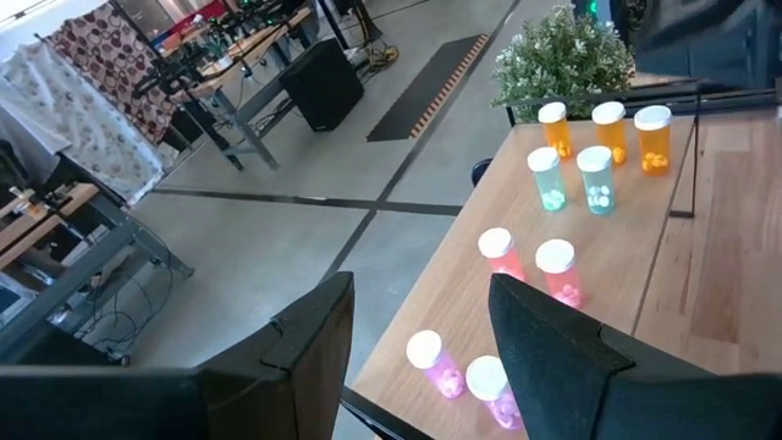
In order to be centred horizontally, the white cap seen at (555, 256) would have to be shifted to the left.
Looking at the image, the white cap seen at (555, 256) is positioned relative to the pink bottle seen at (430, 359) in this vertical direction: up.
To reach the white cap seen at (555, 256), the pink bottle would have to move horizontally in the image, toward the right.
